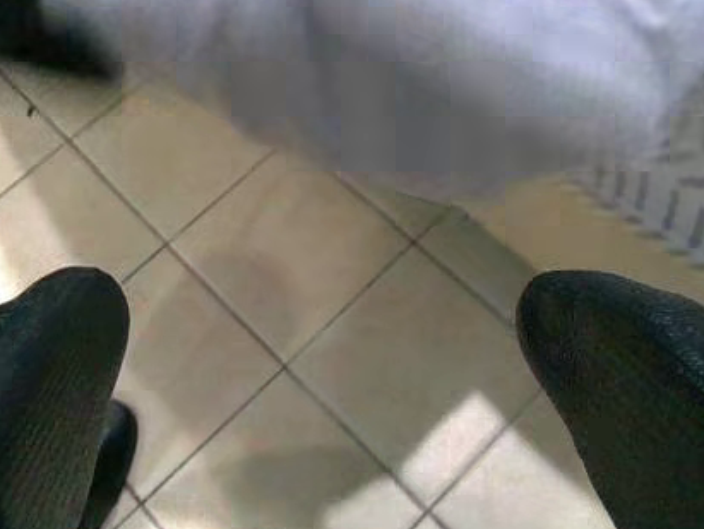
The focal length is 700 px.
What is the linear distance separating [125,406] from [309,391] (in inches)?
6.96

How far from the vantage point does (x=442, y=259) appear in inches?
28.14

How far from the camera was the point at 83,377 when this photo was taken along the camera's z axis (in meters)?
0.082

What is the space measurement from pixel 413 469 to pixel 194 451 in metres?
0.206

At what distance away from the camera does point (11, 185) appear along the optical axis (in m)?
0.757

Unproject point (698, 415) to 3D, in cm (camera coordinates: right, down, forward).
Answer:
(3.3, 1.4, 6.9)

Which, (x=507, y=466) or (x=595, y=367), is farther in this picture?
(x=507, y=466)

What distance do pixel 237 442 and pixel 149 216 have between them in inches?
10.25

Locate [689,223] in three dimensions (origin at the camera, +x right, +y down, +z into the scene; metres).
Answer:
(0.200, -0.025, 0.434)

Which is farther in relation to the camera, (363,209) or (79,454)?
(363,209)

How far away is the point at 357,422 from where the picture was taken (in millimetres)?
661

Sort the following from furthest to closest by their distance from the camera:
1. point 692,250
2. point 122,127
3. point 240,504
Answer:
1. point 122,127
2. point 240,504
3. point 692,250

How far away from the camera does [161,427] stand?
0.659 m

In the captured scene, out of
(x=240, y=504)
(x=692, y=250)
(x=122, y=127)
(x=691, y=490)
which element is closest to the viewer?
(x=691, y=490)

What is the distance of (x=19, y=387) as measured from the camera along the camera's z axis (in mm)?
65

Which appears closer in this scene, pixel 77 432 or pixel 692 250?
pixel 77 432

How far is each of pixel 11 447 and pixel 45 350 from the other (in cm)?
1.3

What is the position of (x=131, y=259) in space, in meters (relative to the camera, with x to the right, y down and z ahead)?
(-0.235, -0.005, 0.721)

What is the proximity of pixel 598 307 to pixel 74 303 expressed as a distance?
0.065 meters

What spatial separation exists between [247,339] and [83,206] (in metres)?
0.245

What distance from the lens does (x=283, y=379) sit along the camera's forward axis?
2.222 feet

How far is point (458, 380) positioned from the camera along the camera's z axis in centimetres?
67.5

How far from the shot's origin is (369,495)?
0.639 meters
